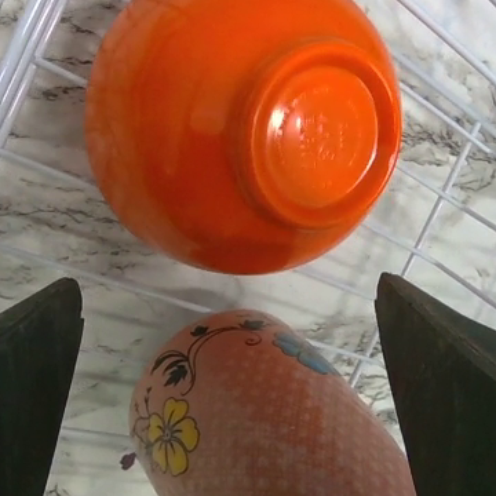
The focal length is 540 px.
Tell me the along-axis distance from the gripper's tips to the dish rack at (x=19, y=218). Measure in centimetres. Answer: Approx. 4.9 centimetres.
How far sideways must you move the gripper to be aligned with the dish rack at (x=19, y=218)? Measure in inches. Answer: 3.1 inches left to line up with the dish rack at (x=19, y=218).
